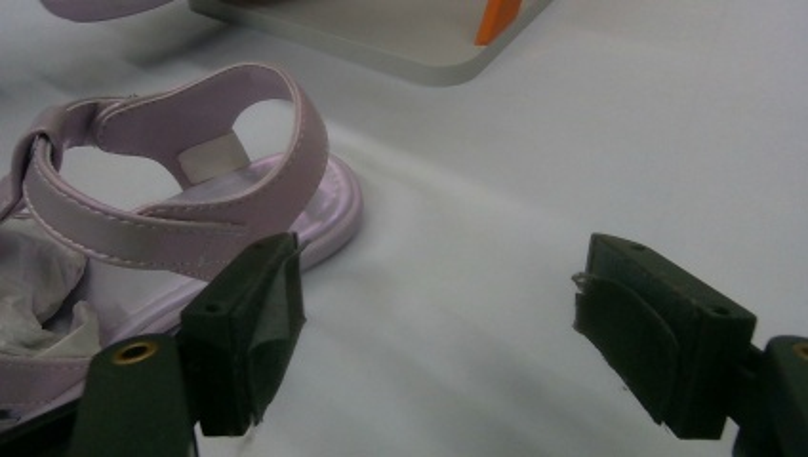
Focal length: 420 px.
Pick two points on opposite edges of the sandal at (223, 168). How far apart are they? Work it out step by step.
Actual size: about 7.1 cm
Edge pixels: (59, 242), (321, 124)
Size in pixels = sqrt((321 - 59)^2 + (242 - 124)^2) = 287 px
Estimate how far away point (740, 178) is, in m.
0.170
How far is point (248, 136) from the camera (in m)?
0.204
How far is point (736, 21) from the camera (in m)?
0.249
